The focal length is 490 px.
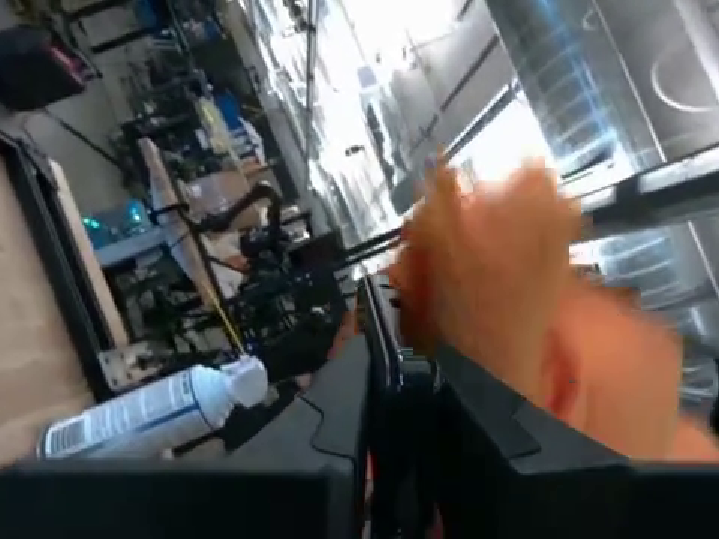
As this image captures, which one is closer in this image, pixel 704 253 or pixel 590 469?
pixel 590 469

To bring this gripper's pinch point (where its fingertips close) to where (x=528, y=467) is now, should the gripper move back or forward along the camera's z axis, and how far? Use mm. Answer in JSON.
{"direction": "back", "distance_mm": 54}

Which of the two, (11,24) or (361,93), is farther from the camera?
(361,93)

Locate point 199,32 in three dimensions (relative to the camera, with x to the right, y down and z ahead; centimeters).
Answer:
(-160.0, -238.2, 480.8)

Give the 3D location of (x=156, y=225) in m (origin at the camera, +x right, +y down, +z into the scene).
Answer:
(-0.946, -0.206, 2.231)

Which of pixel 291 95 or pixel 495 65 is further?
pixel 291 95

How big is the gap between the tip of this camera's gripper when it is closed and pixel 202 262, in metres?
2.223

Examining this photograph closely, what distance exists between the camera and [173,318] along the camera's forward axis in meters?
3.322

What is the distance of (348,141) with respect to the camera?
16.913ft

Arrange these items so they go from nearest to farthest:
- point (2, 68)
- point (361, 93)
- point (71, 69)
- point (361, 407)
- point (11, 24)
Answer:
1. point (361, 407)
2. point (2, 68)
3. point (71, 69)
4. point (11, 24)
5. point (361, 93)

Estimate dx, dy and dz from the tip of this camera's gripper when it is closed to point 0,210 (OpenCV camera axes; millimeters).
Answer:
(-423, -89, 437)

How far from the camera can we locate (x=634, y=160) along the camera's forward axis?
2375 millimetres

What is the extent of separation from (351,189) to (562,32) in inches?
115.99

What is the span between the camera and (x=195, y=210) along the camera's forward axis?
2.341m

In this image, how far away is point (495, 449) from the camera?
0.062 m

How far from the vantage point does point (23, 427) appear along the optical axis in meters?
0.434

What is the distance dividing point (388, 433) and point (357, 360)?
1.5 cm

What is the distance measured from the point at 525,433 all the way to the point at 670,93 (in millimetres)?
2805

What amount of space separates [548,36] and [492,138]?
1046mm

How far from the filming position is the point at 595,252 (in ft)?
9.599

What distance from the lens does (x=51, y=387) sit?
1.664 ft

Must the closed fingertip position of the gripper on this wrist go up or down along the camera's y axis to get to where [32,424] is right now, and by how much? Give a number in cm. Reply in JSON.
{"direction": "down", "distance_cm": 12.8}

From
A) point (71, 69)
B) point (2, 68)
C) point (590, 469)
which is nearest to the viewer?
point (590, 469)

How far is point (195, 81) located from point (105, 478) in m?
5.441

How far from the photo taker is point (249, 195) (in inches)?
99.35

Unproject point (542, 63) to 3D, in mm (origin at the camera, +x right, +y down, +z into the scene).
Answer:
(1015, -1140, 2708)

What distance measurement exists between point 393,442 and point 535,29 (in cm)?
307.4
